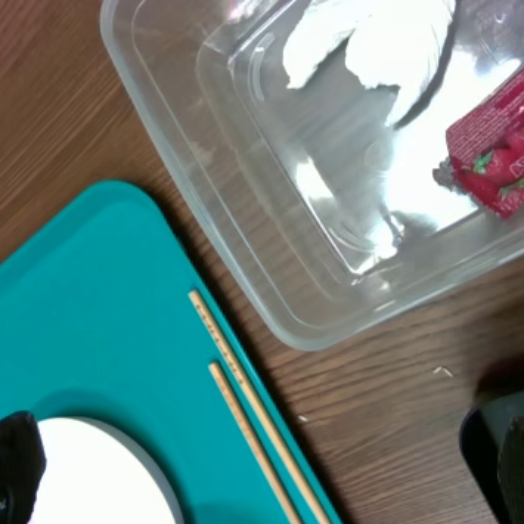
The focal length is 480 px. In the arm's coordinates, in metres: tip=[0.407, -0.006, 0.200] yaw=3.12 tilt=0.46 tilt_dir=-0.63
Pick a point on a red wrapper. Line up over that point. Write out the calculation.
Red wrapper: at (511, 139)
Where the gripper would land: (371, 306)
Offset right in the picture ~ 0.051 m
Offset up in the picture ~ 0.069 m
Picture right, in the arm's axes = (cos(yaw), sin(yaw)) = (cos(3.12), sin(3.12)) = (-1.000, 0.022)
Picture up, in the arm's axes = (-sin(yaw), cos(yaw)) = (-0.022, -1.000)
Move = offset right * picture right + offset up * picture up = 0.051 * (-1.000, 0.022) + 0.069 * (-0.022, -1.000) = (-0.053, -0.068) m
Target = tip + move = (0.407, -0.006) + (-0.053, -0.068) = (0.354, -0.074) m
Length of the move = sqrt((-0.053)**2 + (-0.068)**2) = 0.086 m
Already lined up (within 0.02 m)? 0.086 >= 0.02, so no
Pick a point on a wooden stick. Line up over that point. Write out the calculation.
Wooden stick: at (225, 349)
Where the gripper would land: (371, 306)
Offset right in the picture ~ -0.114 m
Offset up in the picture ~ -0.064 m
Picture right, in the arm's axes = (cos(yaw), sin(yaw)) = (cos(3.12), sin(3.12)) = (-1.000, 0.022)
Picture up, in the arm's axes = (-sin(yaw), cos(yaw)) = (-0.022, -1.000)
Move = offset right * picture right + offset up * picture up = -0.114 * (-1.000, 0.022) + (-0.064) * (-0.022, -1.000) = (0.115, 0.061) m
Target = tip + move = (0.407, -0.006) + (0.115, 0.061) = (0.522, 0.055) m
Length of the move = sqrt(0.115**2 + 0.061**2) = 0.130 m
Already lined up (within 0.02 m)? 0.130 >= 0.02, so no
